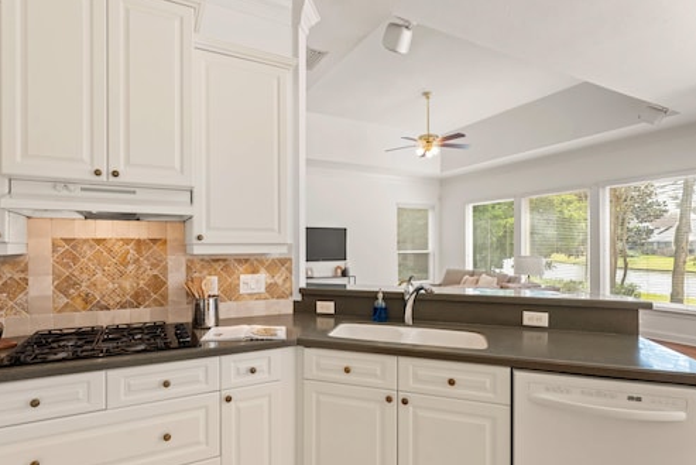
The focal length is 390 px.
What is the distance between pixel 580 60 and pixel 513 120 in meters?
3.41

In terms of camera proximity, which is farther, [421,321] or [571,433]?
[421,321]

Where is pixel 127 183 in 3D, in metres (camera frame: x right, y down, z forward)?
(-1.03, -0.23, 1.74)

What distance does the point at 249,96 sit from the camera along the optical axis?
7.21ft

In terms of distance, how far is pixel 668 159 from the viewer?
5689 mm

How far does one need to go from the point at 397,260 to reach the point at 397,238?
461 millimetres

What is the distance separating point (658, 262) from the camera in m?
5.82

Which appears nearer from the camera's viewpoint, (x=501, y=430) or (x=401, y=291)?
(x=501, y=430)

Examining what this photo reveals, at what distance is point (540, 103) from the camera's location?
6.51 m

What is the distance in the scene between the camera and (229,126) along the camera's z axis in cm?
214

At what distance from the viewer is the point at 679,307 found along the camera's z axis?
221 inches

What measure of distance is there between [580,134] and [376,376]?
555 cm

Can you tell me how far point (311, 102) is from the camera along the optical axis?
233 inches

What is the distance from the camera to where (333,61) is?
3.57 meters

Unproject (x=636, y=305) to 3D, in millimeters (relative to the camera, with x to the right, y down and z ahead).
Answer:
(1390, 364, 2042)

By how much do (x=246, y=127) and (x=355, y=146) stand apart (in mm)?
4896

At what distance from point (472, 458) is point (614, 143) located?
6039 millimetres

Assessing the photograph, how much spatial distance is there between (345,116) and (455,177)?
120 inches

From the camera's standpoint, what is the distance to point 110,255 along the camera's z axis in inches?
80.0

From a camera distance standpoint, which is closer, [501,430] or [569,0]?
[501,430]

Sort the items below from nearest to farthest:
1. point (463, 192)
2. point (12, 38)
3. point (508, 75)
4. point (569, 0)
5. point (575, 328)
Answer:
point (12, 38) → point (575, 328) → point (569, 0) → point (508, 75) → point (463, 192)

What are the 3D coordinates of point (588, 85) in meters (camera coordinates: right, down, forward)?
(3.24, -1.99, 5.81)

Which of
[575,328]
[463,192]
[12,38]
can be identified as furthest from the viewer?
[463,192]
